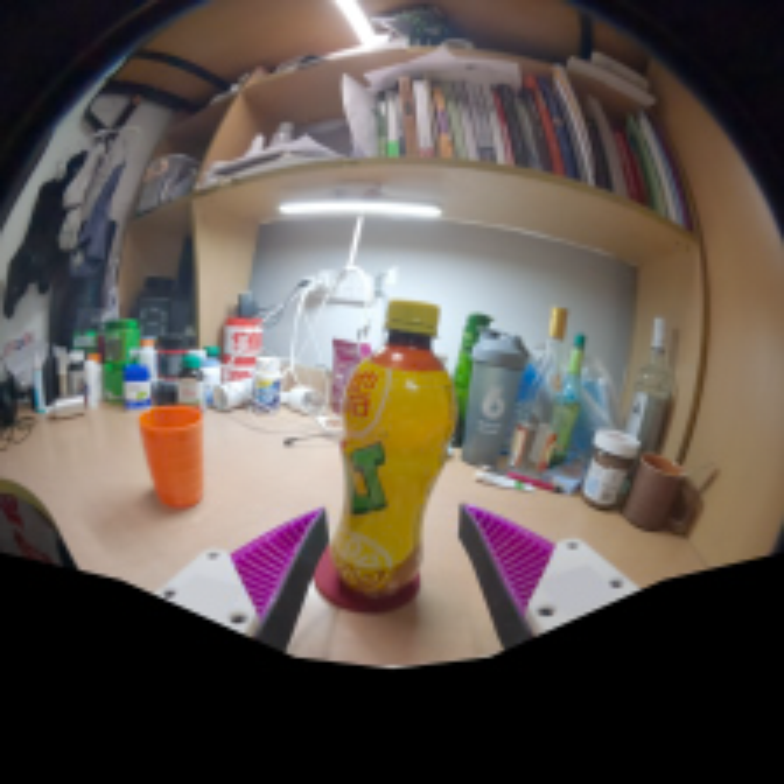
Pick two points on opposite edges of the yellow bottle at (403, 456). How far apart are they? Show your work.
Real size ~ 5.5 cm
Opposite edges: (340, 448), (441, 462)
Size in the image = sqrt((441 - 340)**2 + (462 - 448)**2) = 102 px
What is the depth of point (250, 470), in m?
0.359
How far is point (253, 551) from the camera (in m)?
0.095
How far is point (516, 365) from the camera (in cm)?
45.2
